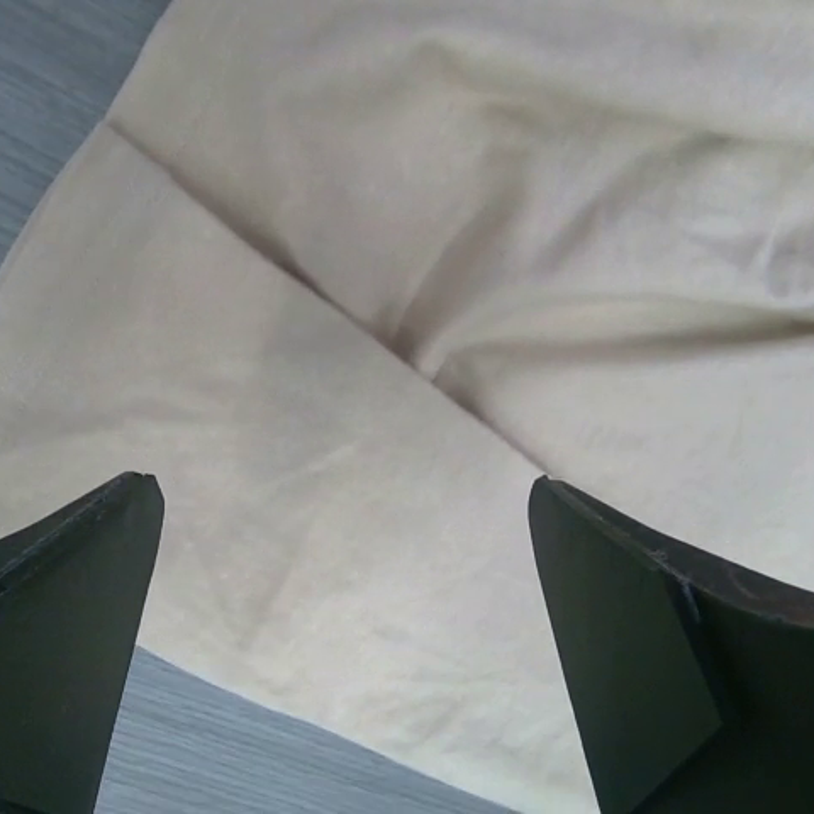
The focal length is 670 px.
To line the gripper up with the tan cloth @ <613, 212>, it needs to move 8.5 centimeters right.
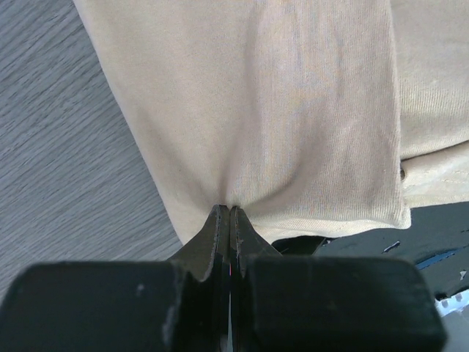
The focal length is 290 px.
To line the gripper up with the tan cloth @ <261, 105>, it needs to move 1.5 centimeters right.
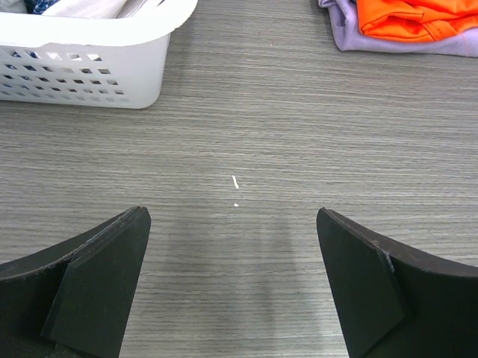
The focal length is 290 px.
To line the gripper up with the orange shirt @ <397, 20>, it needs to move 14.0 centimeters right.
